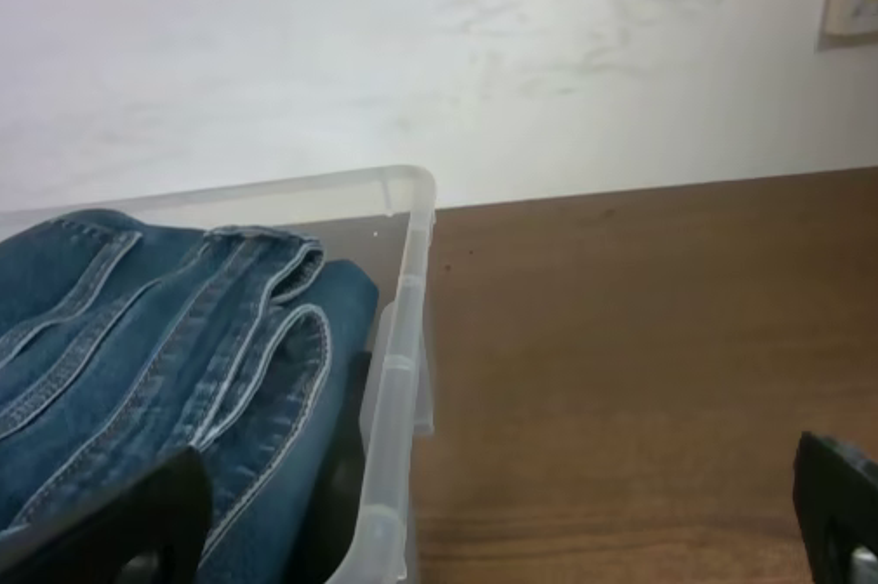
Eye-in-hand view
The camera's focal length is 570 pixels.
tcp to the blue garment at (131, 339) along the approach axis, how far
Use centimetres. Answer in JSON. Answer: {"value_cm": 13.6}
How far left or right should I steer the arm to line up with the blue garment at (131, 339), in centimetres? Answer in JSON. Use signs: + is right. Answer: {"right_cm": -15.1}
